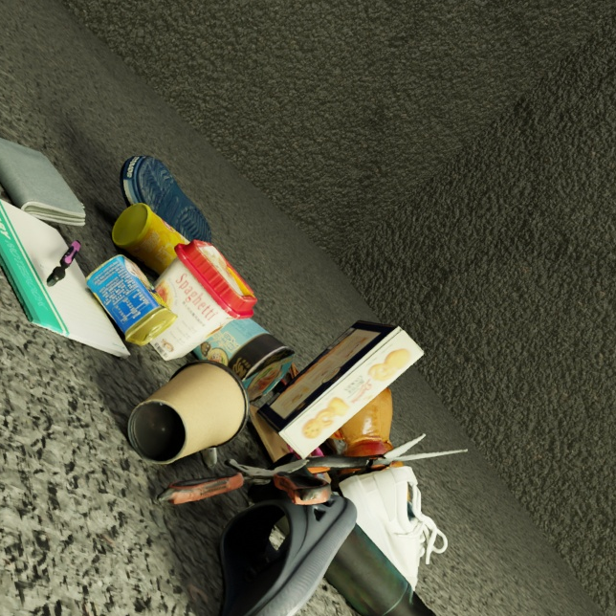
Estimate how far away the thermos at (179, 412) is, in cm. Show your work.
Edges: (143, 458), (237, 377)
Real size across the line of sight ≈ 12.2 cm
Apparent size = √((237 - 143)² + (458 - 377)²) = 124 px
Focal length ≈ 880 px
Depth = focal length × real size / apparent size = 880 × 12.2 / 124 = 86.6 cm
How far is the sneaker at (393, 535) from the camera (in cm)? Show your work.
Edges: (355, 475), (413, 589)
Real size across the line of sight ≈ 15.5 cm
Apparent size = √((413 - 355)² + (589 - 475)²) = 128 px
Depth = focal length × real size / apparent size = 880 × 15.5 / 128 = 106.6 cm
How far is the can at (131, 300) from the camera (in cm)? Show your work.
Edges: (101, 263), (157, 336)
Real size across the line of sight ≈ 10.4 cm
Apparent size = √((157 - 101)² + (336 - 263)²) = 92 px
Depth = focal length × real size / apparent size = 880 × 10.4 / 92 = 99.5 cm
